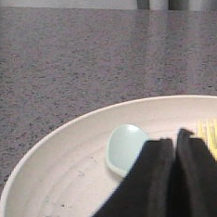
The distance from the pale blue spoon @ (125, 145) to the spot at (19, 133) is 86 millimetres.
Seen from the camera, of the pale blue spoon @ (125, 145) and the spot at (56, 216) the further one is the pale blue spoon @ (125, 145).
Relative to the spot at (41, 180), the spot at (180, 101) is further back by 60 millimetres.
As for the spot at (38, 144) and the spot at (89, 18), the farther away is the spot at (89, 18).
